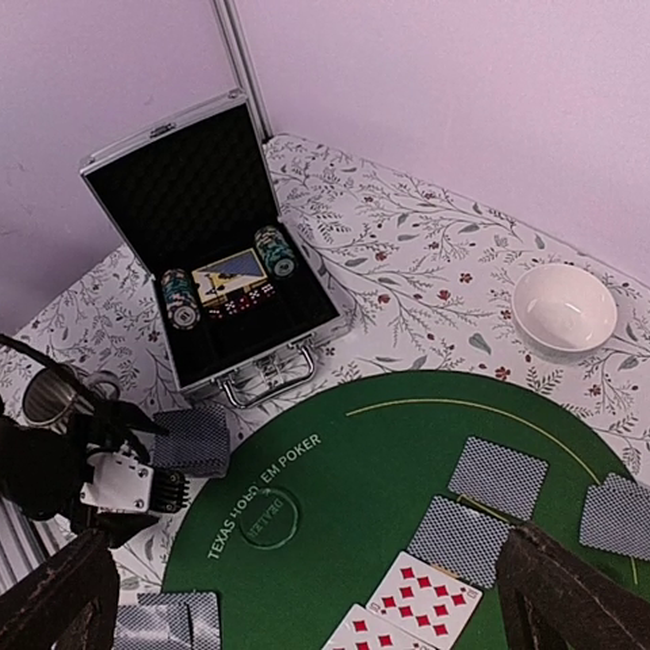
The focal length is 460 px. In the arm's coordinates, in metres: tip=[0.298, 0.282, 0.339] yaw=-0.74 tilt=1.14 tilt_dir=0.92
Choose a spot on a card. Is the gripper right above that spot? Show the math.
Card: pixel (424, 601)
Going straight down, the gripper lands at: (383, 618)
Offset right in the picture ≈ 0.036 m
Offset up in the picture ≈ 0.011 m
Picture right, in the arm's axes = (cos(yaw), sin(yaw)) = (cos(-0.74), sin(-0.74)) = (0.738, -0.674)
Picture up, in the arm's axes = (-sin(yaw), cos(yaw)) = (0.674, 0.738)
Move = offset right · picture right + offset up · picture up = 0.036 · (0.738, -0.674) + 0.011 · (0.674, 0.738) = (0.034, -0.016) m
Target = tip + move = (0.298, 0.282) + (0.034, -0.016) = (0.332, 0.266) m
Distance to move = √(0.034² + (-0.016)²) = 0.038 m
Lined up (within 0.02 m)? 0.038 ≥ 0.02, so no
